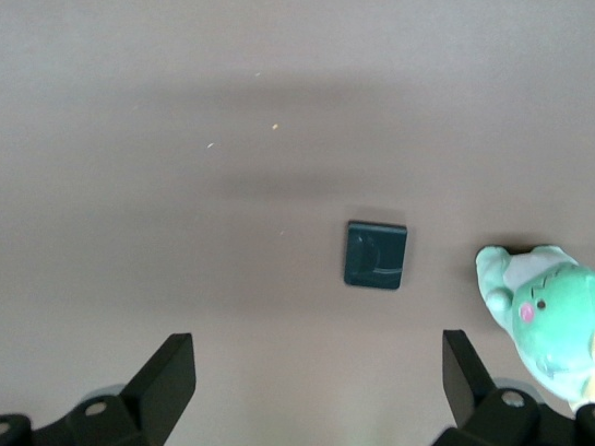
Would the gripper still be short of the green plush toy at pixel (562, 320) after advancing 8 centimeters in the direction it points? Return a boolean. true
Can you confirm the green plush toy at pixel (562, 320) lies to the right of the end effector? Return a boolean. true
